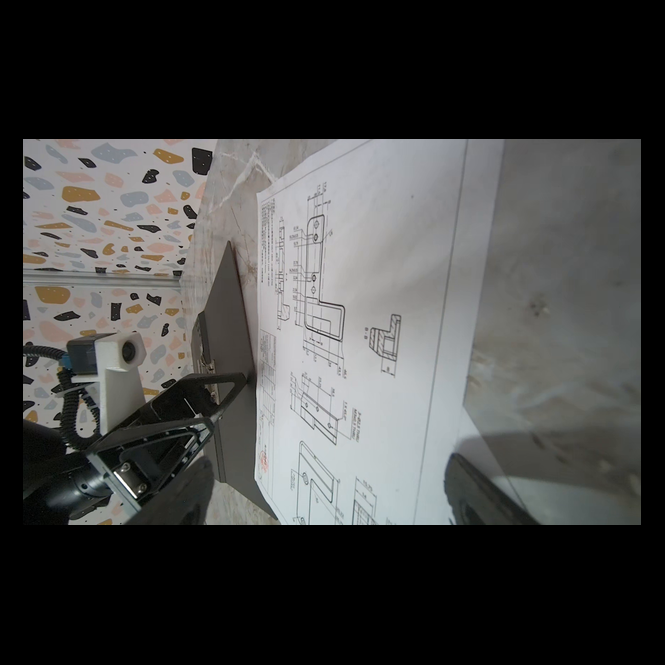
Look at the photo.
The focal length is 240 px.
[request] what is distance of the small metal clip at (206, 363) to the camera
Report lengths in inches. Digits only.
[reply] 17.7
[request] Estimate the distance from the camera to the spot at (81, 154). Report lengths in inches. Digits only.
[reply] 14.2
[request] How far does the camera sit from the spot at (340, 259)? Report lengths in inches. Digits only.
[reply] 5.5
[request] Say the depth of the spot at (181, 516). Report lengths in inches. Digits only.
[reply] 2.9
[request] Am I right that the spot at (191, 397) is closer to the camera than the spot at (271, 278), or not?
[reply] no
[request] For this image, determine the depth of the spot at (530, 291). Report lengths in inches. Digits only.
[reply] 2.8
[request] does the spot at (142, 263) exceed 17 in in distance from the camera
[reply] yes
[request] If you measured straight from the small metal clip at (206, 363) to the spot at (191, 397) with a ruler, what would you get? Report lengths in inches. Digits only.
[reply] 7.0
